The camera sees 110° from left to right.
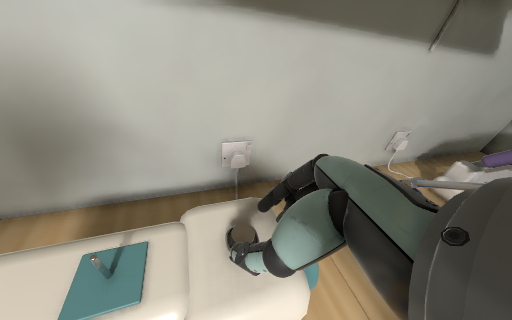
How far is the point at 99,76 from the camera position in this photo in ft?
1.07

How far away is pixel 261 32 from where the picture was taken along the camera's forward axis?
14.40 inches

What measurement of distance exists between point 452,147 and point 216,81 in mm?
1260

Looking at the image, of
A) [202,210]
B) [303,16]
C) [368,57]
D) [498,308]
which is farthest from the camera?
[368,57]

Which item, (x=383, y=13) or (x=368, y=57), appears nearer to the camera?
(x=383, y=13)

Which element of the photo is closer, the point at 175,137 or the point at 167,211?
the point at 175,137

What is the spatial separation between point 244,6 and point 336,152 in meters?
0.53

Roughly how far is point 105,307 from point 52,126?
1.323 feet

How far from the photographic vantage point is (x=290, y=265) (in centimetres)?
8.0

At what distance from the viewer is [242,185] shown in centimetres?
61.0

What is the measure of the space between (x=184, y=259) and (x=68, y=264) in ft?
0.28

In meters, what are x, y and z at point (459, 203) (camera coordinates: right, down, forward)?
(0.047, 0.010, 0.042)

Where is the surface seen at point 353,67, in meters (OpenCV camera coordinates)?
(0.257, -0.244, 0.481)

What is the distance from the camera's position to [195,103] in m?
0.41

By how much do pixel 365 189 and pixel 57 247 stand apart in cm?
22.9

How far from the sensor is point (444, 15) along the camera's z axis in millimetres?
474

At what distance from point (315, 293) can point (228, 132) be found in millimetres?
416

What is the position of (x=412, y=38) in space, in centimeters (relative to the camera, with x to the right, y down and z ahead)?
(41.6, -32.3, 48.5)

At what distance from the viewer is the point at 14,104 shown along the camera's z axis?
12.33 inches

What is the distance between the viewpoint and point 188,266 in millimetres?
152

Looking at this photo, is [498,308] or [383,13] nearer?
[498,308]

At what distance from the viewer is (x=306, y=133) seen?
570 mm

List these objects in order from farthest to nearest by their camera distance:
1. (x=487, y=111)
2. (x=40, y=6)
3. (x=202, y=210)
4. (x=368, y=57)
(x=487, y=111), (x=368, y=57), (x=40, y=6), (x=202, y=210)
